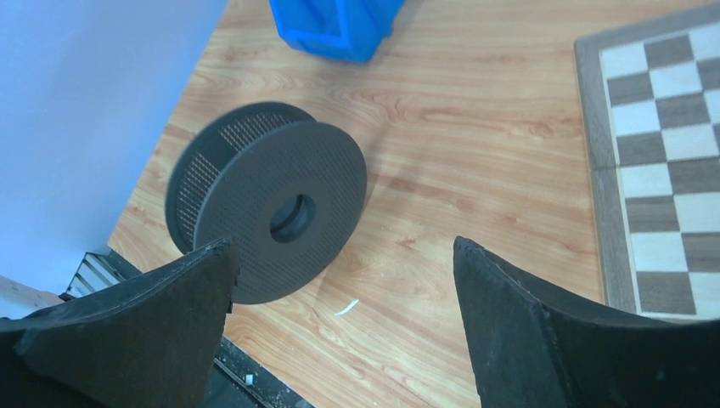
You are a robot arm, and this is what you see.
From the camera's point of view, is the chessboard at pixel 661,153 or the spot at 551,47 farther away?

That would be the spot at 551,47.

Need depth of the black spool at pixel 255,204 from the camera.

I'd say 0.306 metres.

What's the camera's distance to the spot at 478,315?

0.114 metres from the camera.

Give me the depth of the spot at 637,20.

I'd say 0.360 metres.

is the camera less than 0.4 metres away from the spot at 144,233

No

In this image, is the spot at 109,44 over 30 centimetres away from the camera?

Yes

